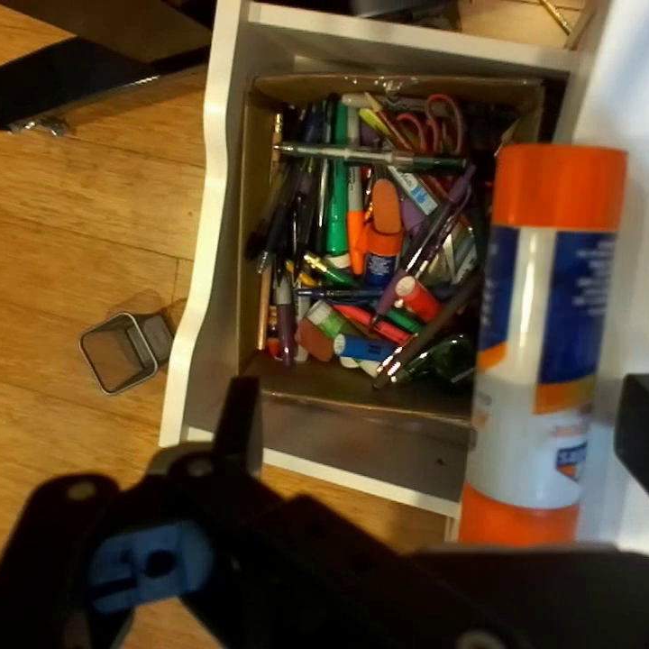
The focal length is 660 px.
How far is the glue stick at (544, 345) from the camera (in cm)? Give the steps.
Actual size ≈ 3.2 cm
Endpoints: (478, 338), (600, 352)
Apparent size = √((600 − 478)² + (352 − 338)²) = 123 px
Distance from the camera = focal length × actual size ÷ apparent size = 660 × 3.2 ÷ 123 = 17.2 cm
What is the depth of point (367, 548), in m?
0.09
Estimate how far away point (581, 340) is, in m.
0.17
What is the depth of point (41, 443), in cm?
114.4
